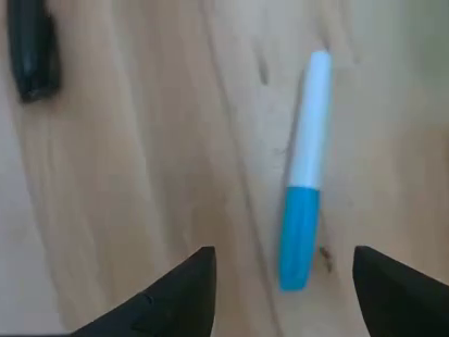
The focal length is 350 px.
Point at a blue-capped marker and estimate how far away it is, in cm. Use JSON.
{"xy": [301, 208], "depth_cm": 12.3}
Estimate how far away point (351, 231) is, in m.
0.136
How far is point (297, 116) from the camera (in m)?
0.135
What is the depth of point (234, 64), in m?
0.133
